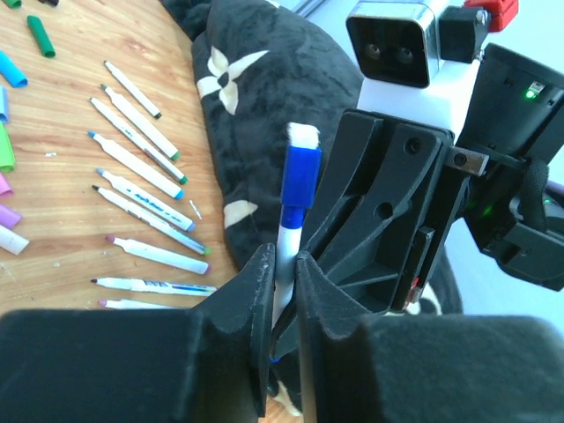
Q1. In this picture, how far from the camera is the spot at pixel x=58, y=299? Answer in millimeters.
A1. I'd estimate 246 millimeters.

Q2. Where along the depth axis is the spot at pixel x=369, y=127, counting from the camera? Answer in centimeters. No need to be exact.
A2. Estimated at 17 centimeters.

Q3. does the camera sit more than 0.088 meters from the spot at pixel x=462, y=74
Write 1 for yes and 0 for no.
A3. 1

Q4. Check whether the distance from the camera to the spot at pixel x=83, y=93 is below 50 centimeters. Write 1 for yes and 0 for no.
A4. 1

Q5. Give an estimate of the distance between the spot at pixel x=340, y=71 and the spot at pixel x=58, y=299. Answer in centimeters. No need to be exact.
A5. I get 45 centimeters.

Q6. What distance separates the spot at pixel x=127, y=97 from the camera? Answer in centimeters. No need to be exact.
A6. Somewhere near 41 centimeters.

